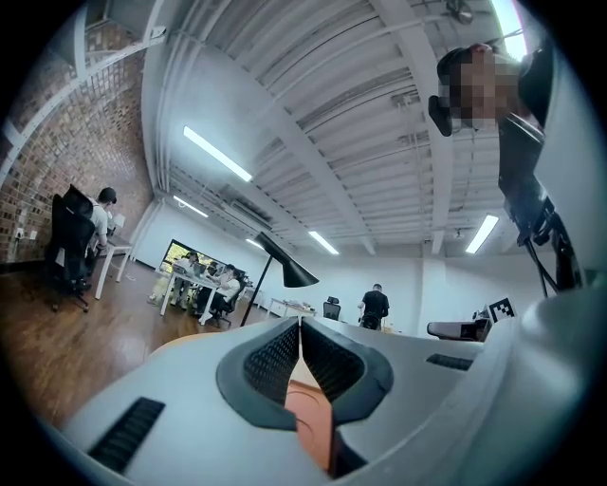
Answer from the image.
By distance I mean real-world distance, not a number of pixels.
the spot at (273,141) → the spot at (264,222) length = 244 centimeters
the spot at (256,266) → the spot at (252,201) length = 342 centimeters
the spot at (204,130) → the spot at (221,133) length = 37 centimeters
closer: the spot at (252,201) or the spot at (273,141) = the spot at (273,141)
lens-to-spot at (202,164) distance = 249 centimeters
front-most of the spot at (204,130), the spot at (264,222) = the spot at (204,130)
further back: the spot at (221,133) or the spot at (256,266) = the spot at (256,266)
